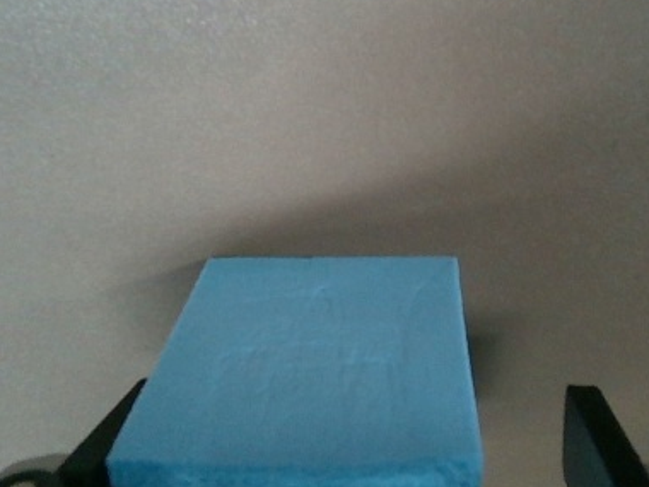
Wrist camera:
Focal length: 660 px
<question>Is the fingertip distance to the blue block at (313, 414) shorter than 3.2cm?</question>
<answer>no</answer>
